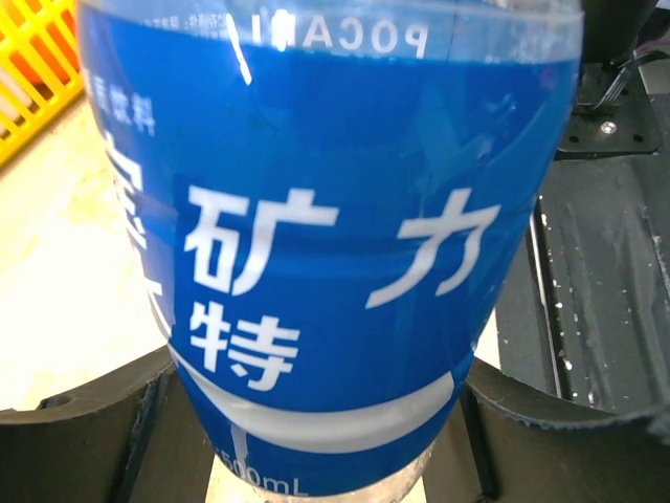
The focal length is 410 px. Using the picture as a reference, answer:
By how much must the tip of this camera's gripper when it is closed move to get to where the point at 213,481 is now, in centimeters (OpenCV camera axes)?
(-6.0, 9.6, 6.6)

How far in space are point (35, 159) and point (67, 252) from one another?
0.309ft

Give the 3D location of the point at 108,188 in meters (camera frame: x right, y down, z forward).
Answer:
(-0.172, -0.049, 0.298)

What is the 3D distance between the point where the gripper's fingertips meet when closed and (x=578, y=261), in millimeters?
180

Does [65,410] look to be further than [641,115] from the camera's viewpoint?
No

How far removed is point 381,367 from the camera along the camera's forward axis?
61 millimetres

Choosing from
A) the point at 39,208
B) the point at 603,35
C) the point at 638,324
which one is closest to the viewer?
the point at 638,324

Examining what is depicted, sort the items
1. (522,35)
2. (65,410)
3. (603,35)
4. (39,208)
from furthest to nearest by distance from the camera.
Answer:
(39,208), (603,35), (65,410), (522,35)

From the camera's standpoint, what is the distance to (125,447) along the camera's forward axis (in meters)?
0.068

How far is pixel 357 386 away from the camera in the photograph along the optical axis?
0.203ft

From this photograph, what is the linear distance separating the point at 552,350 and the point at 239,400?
0.214 meters

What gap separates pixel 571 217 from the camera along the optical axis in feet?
0.840

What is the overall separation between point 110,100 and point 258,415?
0.167ft

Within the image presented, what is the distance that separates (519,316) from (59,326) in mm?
286

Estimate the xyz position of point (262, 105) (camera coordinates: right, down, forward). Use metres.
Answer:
(-0.008, -0.016, 0.043)

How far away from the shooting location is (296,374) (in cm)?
6.0

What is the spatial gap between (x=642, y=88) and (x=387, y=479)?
0.326 meters

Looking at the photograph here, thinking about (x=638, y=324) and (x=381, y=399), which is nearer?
(x=381, y=399)

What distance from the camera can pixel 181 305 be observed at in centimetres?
6.1

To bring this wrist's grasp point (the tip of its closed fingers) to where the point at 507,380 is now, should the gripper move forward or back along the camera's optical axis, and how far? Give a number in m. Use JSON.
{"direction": "back", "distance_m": 0.062}

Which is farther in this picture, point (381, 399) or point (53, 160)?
point (53, 160)

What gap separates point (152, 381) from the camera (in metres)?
0.084

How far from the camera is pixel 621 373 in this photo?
0.216 m

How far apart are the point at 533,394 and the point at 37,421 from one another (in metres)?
0.080

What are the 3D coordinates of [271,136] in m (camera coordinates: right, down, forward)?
(-0.008, -0.013, 0.044)

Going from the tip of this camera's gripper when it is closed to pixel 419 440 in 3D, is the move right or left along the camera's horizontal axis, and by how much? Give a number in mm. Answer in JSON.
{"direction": "right", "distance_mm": 23}

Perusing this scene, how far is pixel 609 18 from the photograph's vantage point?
257 mm
